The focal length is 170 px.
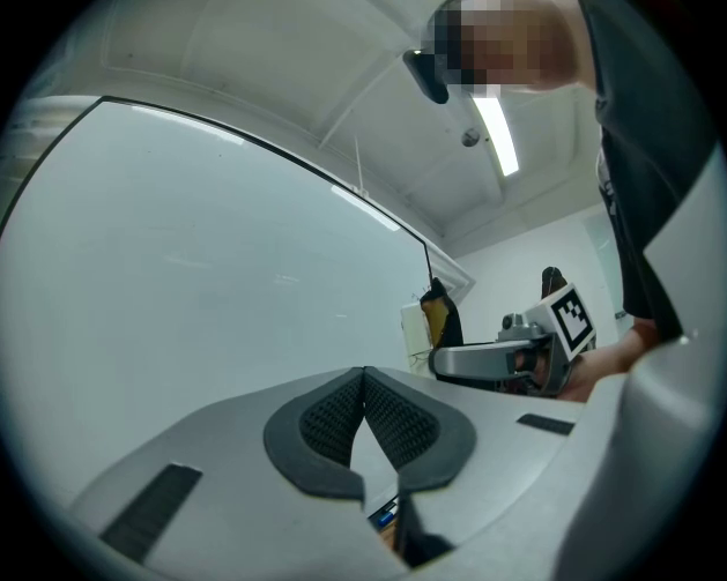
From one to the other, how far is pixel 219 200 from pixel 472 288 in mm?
3086

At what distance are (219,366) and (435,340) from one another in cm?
26.6

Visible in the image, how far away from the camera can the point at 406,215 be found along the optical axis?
2.357 meters

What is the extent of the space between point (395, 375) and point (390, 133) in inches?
90.73

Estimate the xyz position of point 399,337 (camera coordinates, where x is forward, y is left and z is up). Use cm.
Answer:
(46.9, -9.9, -13.2)

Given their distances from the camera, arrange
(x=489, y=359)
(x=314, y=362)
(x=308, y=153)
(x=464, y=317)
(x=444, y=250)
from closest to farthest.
(x=489, y=359), (x=314, y=362), (x=308, y=153), (x=464, y=317), (x=444, y=250)

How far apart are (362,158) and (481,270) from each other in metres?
2.422

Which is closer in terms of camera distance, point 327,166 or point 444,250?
point 327,166

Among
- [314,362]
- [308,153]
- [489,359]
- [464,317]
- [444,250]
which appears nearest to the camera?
[489,359]

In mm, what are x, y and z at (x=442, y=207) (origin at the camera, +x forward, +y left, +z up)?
(2645, -1336, 1420)

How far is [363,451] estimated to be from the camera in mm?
268

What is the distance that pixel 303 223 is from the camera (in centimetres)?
33.5

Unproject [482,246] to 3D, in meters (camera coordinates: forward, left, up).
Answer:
(2.562, -2.015, 0.744)

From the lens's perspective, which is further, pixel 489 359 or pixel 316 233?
pixel 316 233

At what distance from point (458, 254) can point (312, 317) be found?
126.98 inches

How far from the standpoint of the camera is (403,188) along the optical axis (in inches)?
89.62

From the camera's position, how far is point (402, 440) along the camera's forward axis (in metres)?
0.069

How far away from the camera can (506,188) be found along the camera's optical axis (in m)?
2.248

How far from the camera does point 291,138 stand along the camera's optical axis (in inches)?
46.12

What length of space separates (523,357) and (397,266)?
0.454 m

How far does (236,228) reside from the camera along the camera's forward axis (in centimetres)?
23.7

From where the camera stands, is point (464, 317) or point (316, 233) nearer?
point (316, 233)

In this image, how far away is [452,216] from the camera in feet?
9.392
